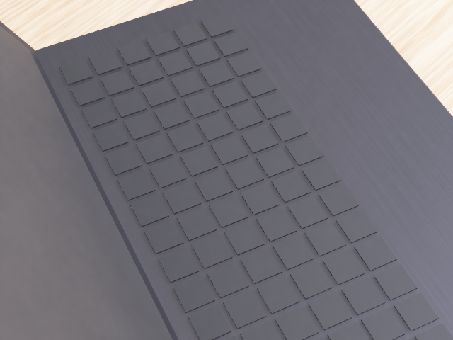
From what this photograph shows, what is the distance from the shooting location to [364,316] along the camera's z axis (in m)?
0.44

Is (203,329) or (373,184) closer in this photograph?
(203,329)

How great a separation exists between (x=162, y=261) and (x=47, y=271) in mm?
121

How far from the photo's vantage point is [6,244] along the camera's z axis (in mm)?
327

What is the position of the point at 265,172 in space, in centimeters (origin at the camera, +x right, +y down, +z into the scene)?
(2.2, 0.1, 49.7)

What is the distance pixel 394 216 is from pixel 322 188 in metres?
0.04

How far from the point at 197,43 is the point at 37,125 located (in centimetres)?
14.0

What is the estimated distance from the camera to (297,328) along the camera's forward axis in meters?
0.44

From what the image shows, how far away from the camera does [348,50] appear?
1.827ft

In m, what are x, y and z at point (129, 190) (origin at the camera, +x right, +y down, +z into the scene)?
(-0.053, 0.011, 0.488)

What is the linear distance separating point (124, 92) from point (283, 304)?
169mm

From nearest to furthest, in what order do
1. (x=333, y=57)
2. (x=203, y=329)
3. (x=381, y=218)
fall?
(x=203, y=329) < (x=381, y=218) < (x=333, y=57)

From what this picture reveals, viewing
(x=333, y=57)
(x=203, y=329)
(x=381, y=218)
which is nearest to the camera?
(x=203, y=329)

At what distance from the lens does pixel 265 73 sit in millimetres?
544

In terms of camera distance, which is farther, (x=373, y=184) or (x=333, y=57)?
(x=333, y=57)

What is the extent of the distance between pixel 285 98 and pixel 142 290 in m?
0.16

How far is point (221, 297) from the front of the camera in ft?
1.47

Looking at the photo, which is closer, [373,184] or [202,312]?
[202,312]

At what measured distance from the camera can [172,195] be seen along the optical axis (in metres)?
0.49

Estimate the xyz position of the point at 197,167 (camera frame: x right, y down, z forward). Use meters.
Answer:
(-0.016, -0.001, 0.498)

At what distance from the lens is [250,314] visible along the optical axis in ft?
1.45

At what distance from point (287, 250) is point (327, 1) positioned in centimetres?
19.6

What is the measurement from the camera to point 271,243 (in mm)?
469
